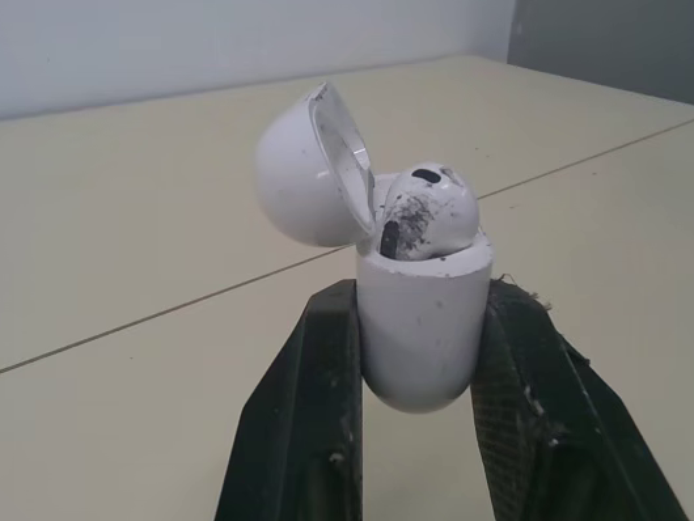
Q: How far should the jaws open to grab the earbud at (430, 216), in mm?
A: 14 millimeters
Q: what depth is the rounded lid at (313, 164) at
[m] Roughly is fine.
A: 0.07 meters
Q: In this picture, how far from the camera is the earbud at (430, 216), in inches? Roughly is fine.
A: 3 inches
